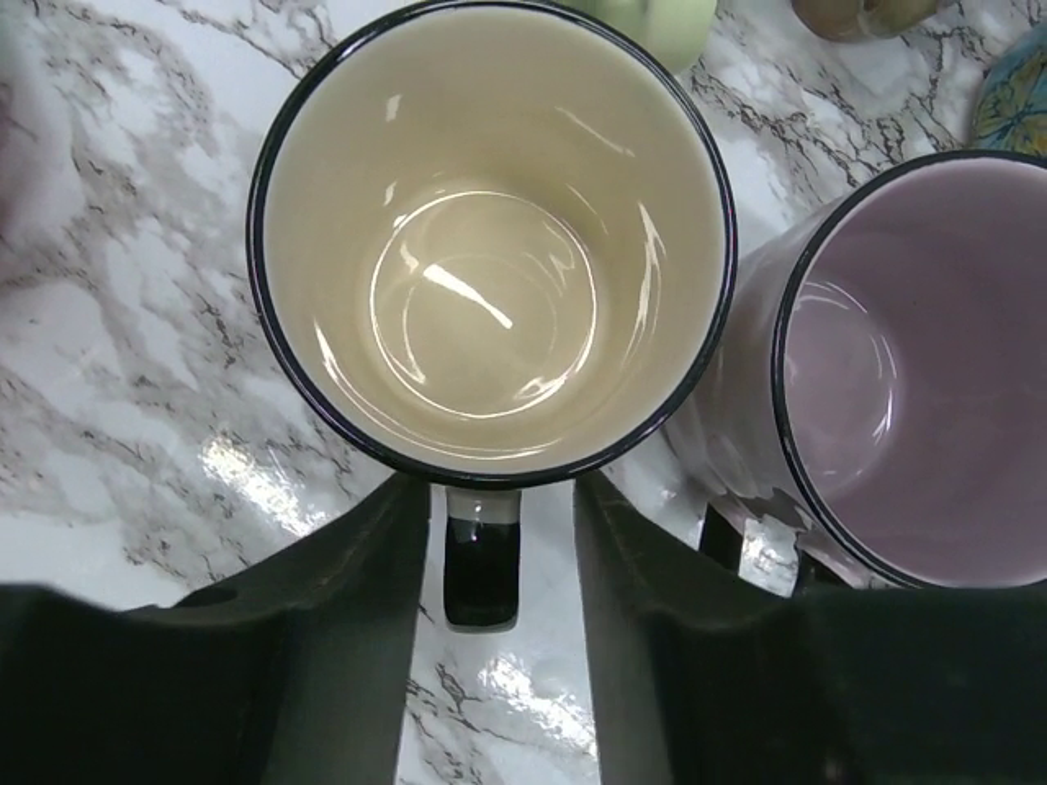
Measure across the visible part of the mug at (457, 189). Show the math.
Physical span ~ 8.7 cm
Edges: (355, 33), (626, 448)
Apparent span = sqrt((626 - 355)**2 + (448 - 33)**2) = 496 px
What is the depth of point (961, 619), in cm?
3.3
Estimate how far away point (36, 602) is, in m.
0.04
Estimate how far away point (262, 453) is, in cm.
19.2
